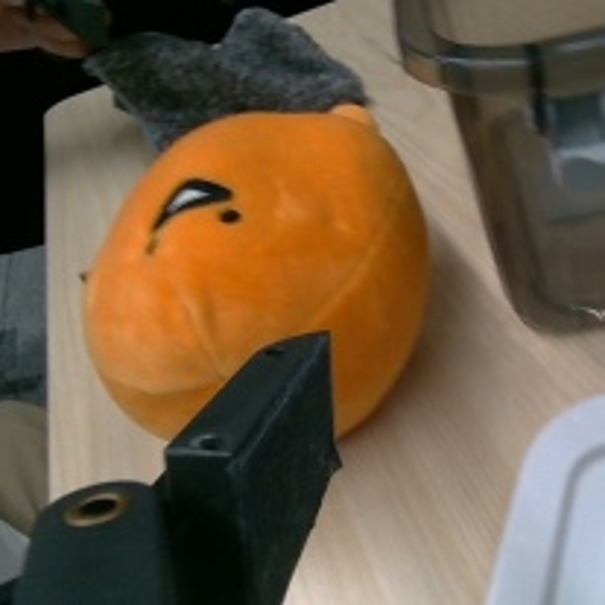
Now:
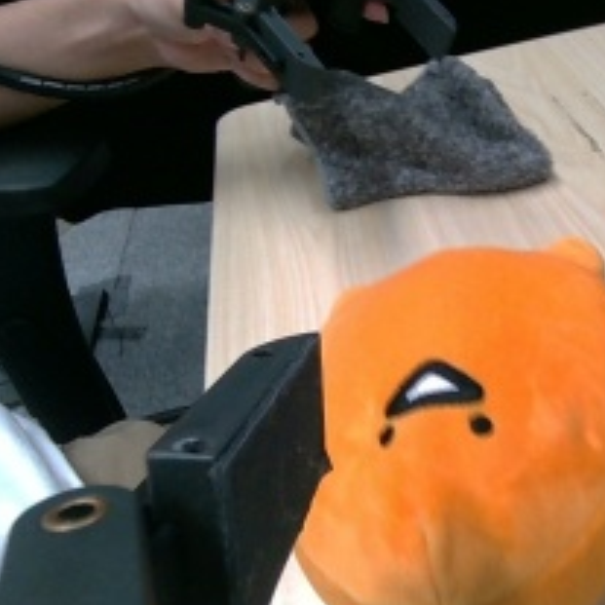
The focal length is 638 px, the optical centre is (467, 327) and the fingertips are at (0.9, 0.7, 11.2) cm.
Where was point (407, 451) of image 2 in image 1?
[167, 248]
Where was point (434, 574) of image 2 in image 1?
[201, 340]
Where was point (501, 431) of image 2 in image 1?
[248, 218]
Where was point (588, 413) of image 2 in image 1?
[336, 206]
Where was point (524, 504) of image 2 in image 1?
[274, 270]
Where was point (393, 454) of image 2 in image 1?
[157, 256]
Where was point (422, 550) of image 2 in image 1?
[188, 322]
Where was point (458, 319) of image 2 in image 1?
[213, 149]
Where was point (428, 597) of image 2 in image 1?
[202, 363]
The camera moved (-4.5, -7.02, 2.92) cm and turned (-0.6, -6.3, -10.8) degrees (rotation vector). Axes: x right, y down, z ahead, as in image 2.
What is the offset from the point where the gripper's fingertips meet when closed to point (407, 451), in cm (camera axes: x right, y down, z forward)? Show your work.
Match in image 1: (167, 248)
Lens distortion: small
Corrected for the turn = (167, 248) rotated by (0.6, 6.3, 10.8) degrees = (267, 199)
Disparity in y = 199 − 451 = -252 px
Pixels from centre = 199 − 327 = -128 px
Depth = (focal length × move down − pixels from centre × move ahead) ÷ disparity = (638 × (-7.02) − (-128) × 2.92) ÷ (-252) = (-4478.76 − (-373.76)) ÷ (-252) = -4105 ÷ (-252) = 16.3 cm
Right of the camera = (x − centre x) × depth ÷ focal length = (407 − 467) × 16.3 ÷ 638 = -1.5 cm
Down from the camera = (y − centre y) × depth ÷ focal length = (451 − 327) × 16.3 ÷ 638 = 3.2 cm
Offset = (right, down, depth) − fingertips = (-1.5, 3.2, 16.3) − (0.9, 0.7, 11.2) = (-2.4, 2.5, 5.1) cm
Between the fingers? no
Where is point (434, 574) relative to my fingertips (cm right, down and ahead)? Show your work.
Match in image 1: (201, 340)
Lens distortion: small
Corrected for the turn = (201, 340) rotated by (0.6, 6.3, 10.8) degrees = (282, 291)
Disparity in y = 291 − 574 = -283 px
Pixels from centre = 291 − 327 = -36 px
Depth = (focal length × move down − pixels from centre × move ahead) ÷ disparity = (638 × (-7.02) − (-36) × 2.92) ÷ (-283) = (-4478.76 − (-105.12)) ÷ (-283) = -4373.64 ÷ (-283) = 15.5 cm
Right of the camera = (x − centre x) × depth ÷ focal length = (434 − 467) × 15.5 ÷ 638 = -0.8 cm
Down from the camera = (y − centre y) × depth ÷ focal length = (574 − 327) × 15.5 ÷ 638 = 6.0 cm
Offset = (right, down, depth) − fingertips = (-0.8, 6.0, 15.5) − (0.9, 0.7, 11.2) = (-1.7, 5.3, 4.3) cm
Between the fingers? no
